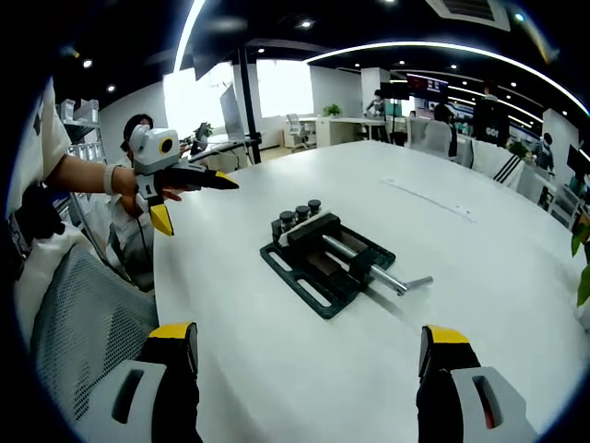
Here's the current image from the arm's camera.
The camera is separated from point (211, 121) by three hundred thirty-two centimetres.
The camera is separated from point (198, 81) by two hundred seventy-two centimetres.
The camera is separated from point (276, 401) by thirteen centimetres.
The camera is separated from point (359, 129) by three hundred sixty-nine centimetres.
